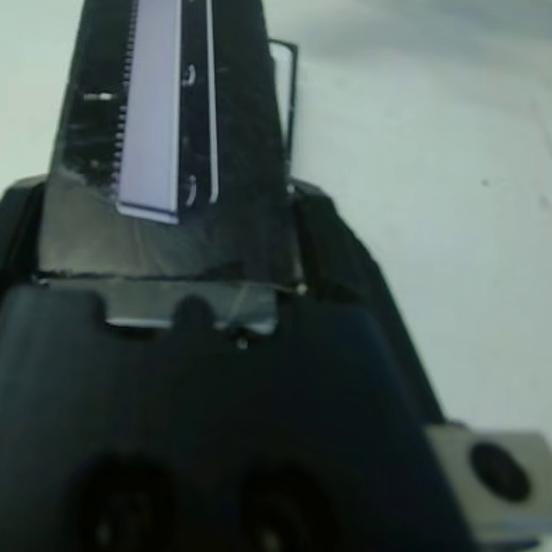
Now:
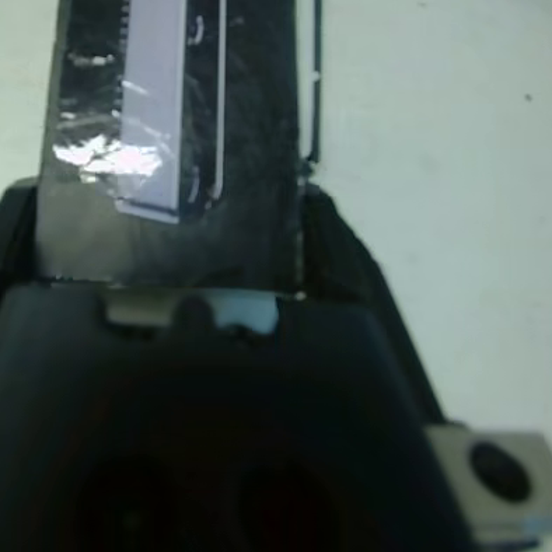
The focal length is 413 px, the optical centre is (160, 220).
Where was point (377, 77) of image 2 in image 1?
[347, 165]
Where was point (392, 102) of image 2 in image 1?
[359, 183]
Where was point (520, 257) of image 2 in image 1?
[473, 309]
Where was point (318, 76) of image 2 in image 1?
[298, 162]
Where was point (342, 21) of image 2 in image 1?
[320, 124]
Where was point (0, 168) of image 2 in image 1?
hidden
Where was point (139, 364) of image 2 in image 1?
on the gripper
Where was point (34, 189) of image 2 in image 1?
on the gripper
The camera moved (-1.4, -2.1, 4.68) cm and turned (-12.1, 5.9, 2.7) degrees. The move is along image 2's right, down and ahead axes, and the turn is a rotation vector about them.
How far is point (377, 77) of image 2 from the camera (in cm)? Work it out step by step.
Same point in image 1: (347, 165)
Lens distortion: small
Corrected for the turn = (347, 165) rotated by (12.1, -5.9, -2.7) degrees = (301, 68)
Disparity in x = 301 - 377 = -76 px
Pixels from centre = 301 - 160 = 141 px
Depth = (focal length · move right - pixels from centre · move ahead) / disparity = (413 · (-1.4) - 141 · 4.68) / (-76) = (-578.2 - 659.88) / (-76) = -1238.08 / (-76) = 16.3 cm
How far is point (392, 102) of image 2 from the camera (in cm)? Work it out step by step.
Same point in image 1: (359, 183)
Lens distortion: small
Corrected for the turn = (359, 183) rotated by (12.1, -5.9, -2.7) degrees = (312, 87)
Disparity in x = 312 - 392 = -80 px
Pixels from centre = 312 - 160 = 152 px
Depth = (focal length · move right - pixels from centre · move ahead) / disparity = (413 · (-1.4) - 152 · 4.68) / (-80) = (-578.2 - 711.36) / (-80) = -1289.56 / (-80) = 16.1 cm
